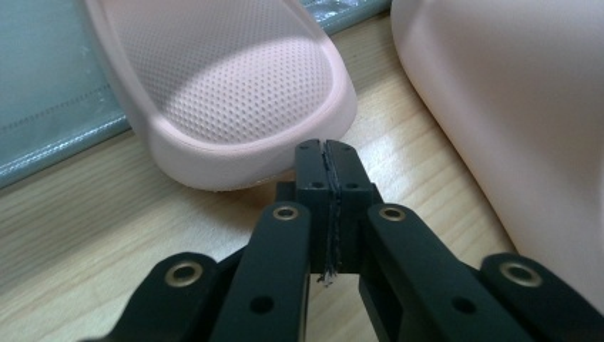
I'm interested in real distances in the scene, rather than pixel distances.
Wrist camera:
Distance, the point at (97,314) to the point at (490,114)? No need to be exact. about 0.17m
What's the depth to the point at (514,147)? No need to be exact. about 0.12m
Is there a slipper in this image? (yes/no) yes
